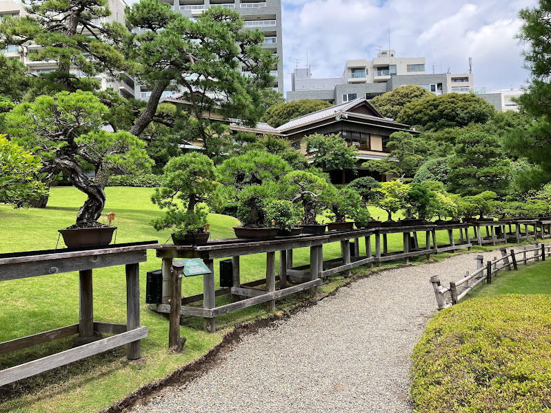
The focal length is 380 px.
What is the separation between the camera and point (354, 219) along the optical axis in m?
10.8

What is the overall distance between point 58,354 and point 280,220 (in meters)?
4.60

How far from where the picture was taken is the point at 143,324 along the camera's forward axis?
5359 mm

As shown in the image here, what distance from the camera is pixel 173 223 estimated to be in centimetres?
555

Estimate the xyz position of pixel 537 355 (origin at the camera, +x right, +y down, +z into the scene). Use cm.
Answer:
(214, 122, 313)

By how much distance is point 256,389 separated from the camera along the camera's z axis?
3996 millimetres

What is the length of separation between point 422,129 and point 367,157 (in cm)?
1330

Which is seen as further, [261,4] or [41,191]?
[261,4]

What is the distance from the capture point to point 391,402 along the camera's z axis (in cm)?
368

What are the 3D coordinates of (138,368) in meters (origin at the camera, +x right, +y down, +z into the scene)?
(-1.50, 1.77, 4.19)

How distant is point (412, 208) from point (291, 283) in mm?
7099

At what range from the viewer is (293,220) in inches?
300

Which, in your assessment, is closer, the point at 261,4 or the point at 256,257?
the point at 256,257

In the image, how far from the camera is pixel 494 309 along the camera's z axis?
14.2 feet

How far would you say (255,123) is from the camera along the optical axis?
42.0 ft

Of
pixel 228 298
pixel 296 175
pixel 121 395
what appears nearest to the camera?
pixel 121 395

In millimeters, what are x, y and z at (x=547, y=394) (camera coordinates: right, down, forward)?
(1911, 1316, 2689)

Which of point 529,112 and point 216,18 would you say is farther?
point 216,18

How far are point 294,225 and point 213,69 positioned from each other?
5390 millimetres

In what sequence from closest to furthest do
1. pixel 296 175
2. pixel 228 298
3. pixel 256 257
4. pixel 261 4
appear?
1. pixel 228 298
2. pixel 296 175
3. pixel 256 257
4. pixel 261 4

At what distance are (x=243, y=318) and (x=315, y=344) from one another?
56.1 inches

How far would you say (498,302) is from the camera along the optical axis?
476cm

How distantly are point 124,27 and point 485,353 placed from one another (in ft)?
47.3
